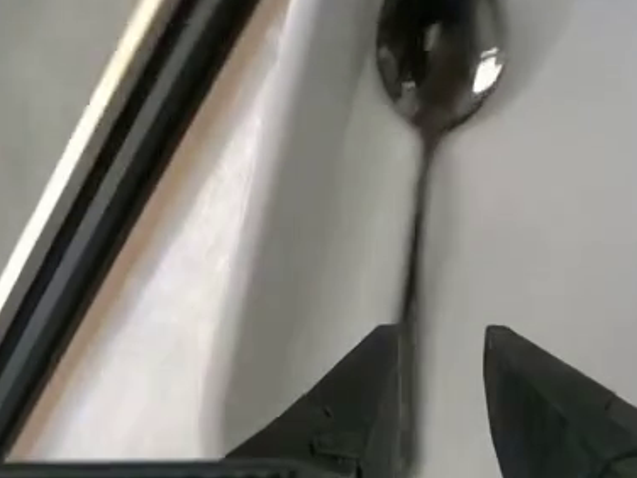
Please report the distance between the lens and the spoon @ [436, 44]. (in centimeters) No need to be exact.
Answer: 18 cm
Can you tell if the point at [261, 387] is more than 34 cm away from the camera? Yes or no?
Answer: No
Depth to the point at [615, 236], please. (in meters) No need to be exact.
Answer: 0.17 m
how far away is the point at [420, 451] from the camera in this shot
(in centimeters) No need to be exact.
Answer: 19 cm
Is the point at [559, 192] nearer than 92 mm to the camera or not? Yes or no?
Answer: No
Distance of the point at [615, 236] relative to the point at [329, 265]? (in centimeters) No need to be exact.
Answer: 10 cm
